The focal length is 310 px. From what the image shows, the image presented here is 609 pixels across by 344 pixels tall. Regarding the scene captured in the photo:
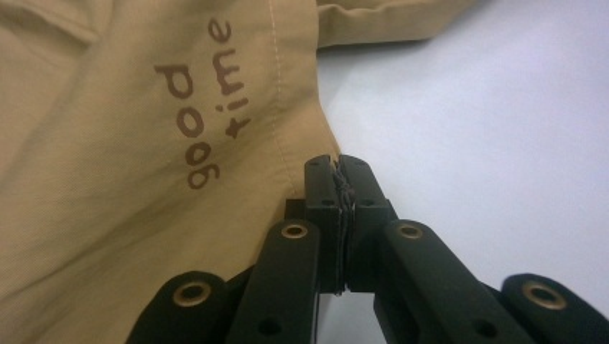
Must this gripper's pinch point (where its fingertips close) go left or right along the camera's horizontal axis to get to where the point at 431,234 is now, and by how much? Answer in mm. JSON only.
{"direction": "right", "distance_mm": 20}

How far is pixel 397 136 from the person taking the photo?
0.440 ft

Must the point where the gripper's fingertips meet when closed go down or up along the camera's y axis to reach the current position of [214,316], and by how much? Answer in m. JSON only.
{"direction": "down", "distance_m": 0.018}

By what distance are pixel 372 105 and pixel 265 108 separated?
57mm

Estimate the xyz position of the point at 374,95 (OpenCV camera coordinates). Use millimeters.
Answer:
(32, -36, 145)

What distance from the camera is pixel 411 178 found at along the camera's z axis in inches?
4.92

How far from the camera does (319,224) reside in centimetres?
8.0

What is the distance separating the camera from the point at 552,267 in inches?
4.27

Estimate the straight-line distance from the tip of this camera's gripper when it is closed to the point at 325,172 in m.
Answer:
0.020

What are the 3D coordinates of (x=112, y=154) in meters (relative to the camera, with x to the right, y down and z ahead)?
(-0.052, -0.005, 0.084)

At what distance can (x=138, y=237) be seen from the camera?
9.9cm

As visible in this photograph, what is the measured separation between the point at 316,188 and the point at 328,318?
0.149ft

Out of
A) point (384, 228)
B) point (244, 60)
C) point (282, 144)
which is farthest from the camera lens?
point (282, 144)

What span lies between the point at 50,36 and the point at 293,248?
6.95 inches

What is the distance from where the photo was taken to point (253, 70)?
3.88 inches

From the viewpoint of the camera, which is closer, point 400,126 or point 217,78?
point 217,78

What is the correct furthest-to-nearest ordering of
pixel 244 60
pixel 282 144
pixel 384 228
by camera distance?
pixel 282 144 > pixel 244 60 > pixel 384 228

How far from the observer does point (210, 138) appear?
9.7cm

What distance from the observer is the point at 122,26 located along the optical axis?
81 millimetres

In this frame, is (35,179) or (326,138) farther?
(326,138)

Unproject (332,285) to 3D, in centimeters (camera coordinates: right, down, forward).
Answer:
(0.7, 3.0, 8.2)

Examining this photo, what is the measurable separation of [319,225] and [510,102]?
0.390 feet

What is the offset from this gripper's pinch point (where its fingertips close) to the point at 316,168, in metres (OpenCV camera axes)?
(-0.006, -0.009, -0.015)

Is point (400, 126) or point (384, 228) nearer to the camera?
point (384, 228)

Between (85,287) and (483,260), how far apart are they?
0.131m

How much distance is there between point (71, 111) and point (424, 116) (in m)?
0.129

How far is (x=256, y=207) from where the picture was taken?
0.106 m
